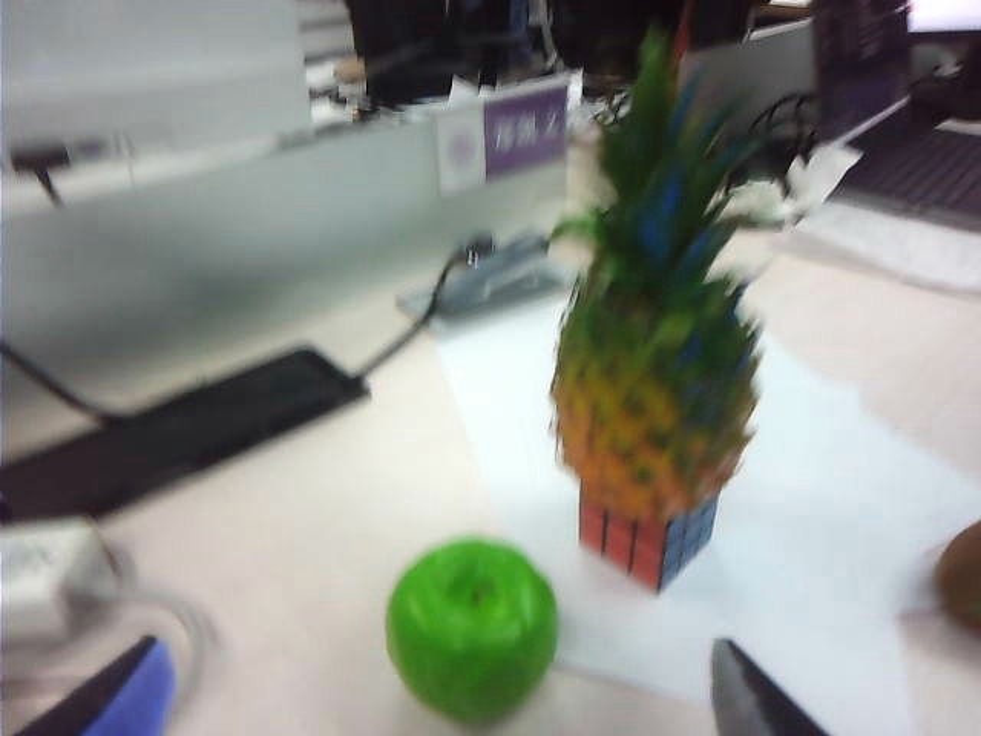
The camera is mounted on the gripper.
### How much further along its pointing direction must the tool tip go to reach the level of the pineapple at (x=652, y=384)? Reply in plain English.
The remaining forward travel before the fingers are even with the pineapple is 7.7 in.

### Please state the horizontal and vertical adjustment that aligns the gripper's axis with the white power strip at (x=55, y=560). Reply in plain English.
To center the white power strip at (x=55, y=560) on the tool axis, the gripper moves 8.9 in to the left and 7.2 in down.

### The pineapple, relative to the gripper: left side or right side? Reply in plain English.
The side of the gripper that the pineapple is on is the right.

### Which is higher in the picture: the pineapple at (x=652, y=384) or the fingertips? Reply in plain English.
The pineapple at (x=652, y=384) is higher in the picture.

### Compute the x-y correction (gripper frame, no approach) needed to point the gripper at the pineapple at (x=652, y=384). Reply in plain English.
The alignment correction needed for the pineapple at (x=652, y=384) in the gripper frame is 2.8 in to the right and 2.8 in down.

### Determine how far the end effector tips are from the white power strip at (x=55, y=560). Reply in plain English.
The white power strip at (x=55, y=560) sits 13.9 in from the gripper's fingertips.

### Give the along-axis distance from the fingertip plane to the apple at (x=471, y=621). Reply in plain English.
Projected onto the approach axis, the distance from the fingertips to the apple at (x=471, y=621) comes to 5.7 in.

